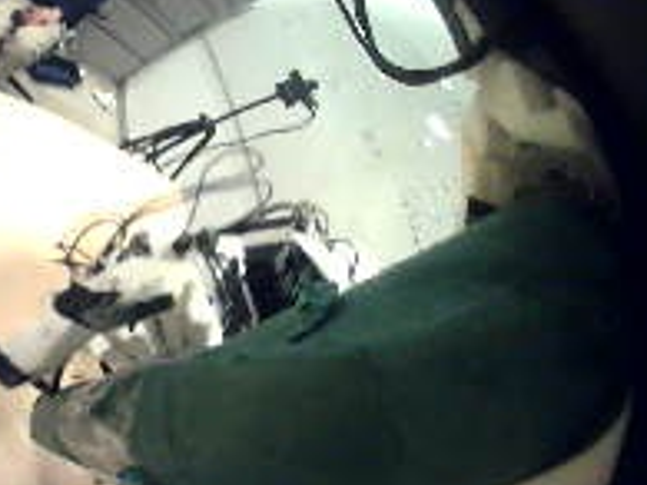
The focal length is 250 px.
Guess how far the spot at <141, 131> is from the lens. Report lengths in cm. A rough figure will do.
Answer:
Approximately 147 cm
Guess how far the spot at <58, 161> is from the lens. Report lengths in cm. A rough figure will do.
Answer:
Approximately 28 cm
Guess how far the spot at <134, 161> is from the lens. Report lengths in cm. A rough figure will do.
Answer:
Approximately 54 cm
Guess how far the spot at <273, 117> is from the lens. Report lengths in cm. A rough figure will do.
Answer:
Approximately 137 cm
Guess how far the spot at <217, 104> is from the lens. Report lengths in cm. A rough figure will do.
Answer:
Approximately 146 cm
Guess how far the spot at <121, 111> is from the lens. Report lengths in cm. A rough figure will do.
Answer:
Approximately 154 cm
